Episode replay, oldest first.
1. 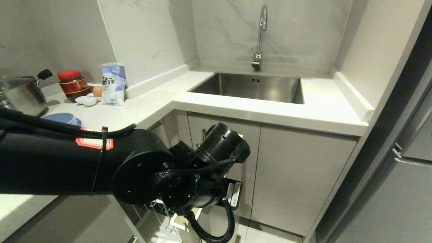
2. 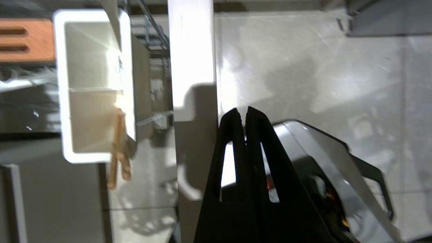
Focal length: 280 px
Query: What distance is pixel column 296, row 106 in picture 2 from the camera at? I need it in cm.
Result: Depth: 92.7cm.
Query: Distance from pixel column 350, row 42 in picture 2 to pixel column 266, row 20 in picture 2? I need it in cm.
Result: Close to 29.2cm.
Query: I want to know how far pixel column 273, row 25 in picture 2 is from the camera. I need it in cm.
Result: 92.0cm.
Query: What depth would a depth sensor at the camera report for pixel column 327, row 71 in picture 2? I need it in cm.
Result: Close to 92.2cm.
